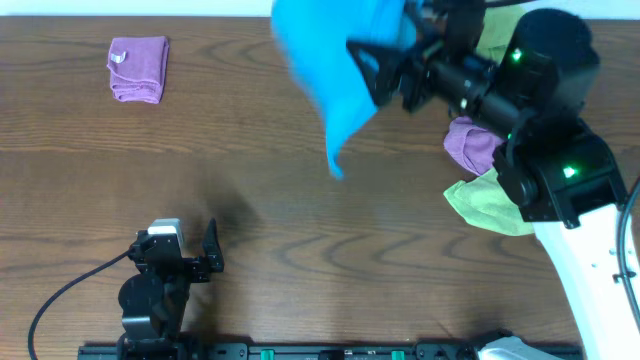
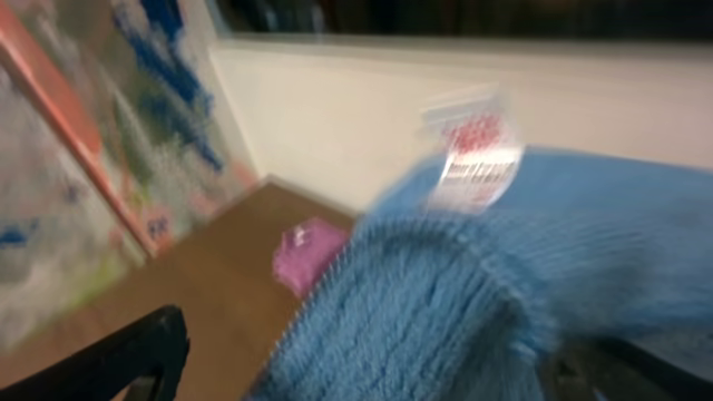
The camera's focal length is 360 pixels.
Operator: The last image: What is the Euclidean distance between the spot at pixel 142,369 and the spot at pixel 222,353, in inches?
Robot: 25 inches
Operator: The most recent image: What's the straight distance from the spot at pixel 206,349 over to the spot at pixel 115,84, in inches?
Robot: 22 inches
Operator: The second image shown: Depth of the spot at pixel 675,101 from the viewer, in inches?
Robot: 13 inches
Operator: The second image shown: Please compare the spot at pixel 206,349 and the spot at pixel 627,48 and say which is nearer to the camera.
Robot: the spot at pixel 627,48
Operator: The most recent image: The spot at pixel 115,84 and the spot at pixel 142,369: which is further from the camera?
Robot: the spot at pixel 115,84
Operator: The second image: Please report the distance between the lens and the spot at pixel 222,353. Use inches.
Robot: 25 inches
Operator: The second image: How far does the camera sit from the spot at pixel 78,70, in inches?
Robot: 26 inches
